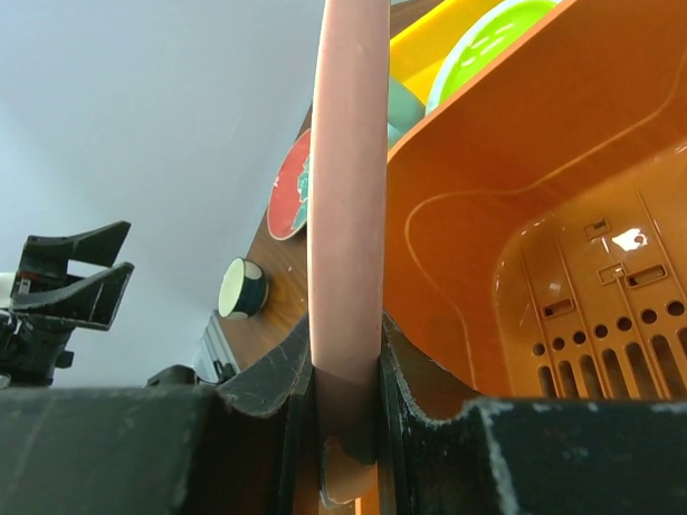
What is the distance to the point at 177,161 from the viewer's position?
86.6cm

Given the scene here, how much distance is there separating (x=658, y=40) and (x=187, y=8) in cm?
79.5

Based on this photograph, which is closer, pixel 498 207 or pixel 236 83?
pixel 498 207

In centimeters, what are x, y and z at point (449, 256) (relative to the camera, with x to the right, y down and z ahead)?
(8.5, -0.1, 34.9)

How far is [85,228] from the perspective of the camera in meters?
0.835

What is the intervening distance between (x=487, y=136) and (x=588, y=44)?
7.6 centimetres

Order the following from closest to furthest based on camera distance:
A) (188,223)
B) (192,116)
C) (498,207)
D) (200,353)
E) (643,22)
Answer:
(643,22) < (498,207) < (192,116) < (188,223) < (200,353)

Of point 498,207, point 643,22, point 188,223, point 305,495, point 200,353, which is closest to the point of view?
point 305,495

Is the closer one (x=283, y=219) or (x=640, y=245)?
(x=640, y=245)

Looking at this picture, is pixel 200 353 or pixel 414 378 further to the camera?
pixel 200 353

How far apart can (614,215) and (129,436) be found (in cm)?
35.1

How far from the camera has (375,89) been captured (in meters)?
0.087

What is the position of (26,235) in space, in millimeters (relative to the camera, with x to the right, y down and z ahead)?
(-573, -40, 797)

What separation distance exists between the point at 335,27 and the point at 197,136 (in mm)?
852

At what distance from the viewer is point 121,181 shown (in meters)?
0.836

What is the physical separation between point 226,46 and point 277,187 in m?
0.282

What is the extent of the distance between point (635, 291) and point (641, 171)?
0.277 feet

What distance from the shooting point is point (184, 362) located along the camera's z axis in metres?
1.020

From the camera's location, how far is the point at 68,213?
81.5 centimetres

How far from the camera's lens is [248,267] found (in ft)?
2.567

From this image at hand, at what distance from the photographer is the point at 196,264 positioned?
37.49 inches

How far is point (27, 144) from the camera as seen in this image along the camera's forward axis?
0.755 m

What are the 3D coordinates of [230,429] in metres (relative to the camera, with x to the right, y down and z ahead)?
(-0.010, 0.016, 0.040)
